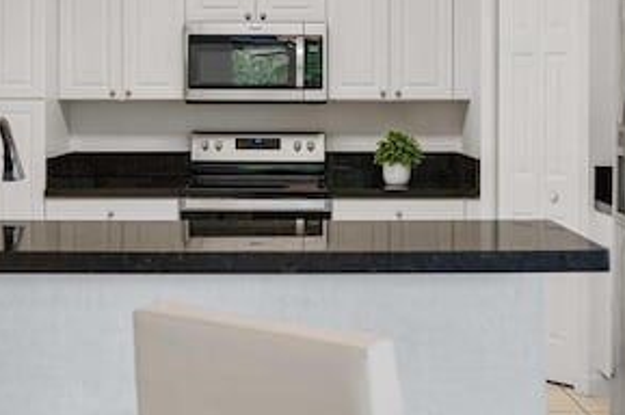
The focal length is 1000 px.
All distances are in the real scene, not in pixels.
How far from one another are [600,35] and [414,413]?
9.35ft

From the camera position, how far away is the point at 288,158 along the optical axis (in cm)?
520

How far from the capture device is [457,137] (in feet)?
17.6

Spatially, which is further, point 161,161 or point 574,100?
point 161,161

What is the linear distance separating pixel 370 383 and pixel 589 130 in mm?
3327

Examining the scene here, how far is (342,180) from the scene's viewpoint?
5325 millimetres

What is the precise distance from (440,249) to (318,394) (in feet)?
1.90

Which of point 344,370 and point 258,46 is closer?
point 344,370

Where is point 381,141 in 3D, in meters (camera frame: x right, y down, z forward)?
(0.36, -0.35, 5.25)

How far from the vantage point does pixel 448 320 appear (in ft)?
6.30

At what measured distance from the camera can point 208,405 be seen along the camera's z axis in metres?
1.38

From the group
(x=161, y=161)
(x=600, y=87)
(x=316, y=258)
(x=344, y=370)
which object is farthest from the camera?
(x=161, y=161)

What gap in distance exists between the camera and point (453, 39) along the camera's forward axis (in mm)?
4971

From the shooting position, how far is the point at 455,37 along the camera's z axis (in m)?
4.97

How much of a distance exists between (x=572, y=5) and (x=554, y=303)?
1.32 m

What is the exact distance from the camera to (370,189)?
5.15 metres

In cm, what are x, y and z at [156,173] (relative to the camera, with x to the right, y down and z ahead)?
(-83, -18, 533)

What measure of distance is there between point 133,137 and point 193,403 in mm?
4062

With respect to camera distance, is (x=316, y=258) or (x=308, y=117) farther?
(x=308, y=117)

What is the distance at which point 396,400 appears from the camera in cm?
133

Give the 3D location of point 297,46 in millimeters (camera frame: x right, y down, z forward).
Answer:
(-74, -787, 4866)

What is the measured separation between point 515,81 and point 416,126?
2.72 ft

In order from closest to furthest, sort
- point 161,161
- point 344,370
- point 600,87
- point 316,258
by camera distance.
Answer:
point 344,370, point 316,258, point 600,87, point 161,161
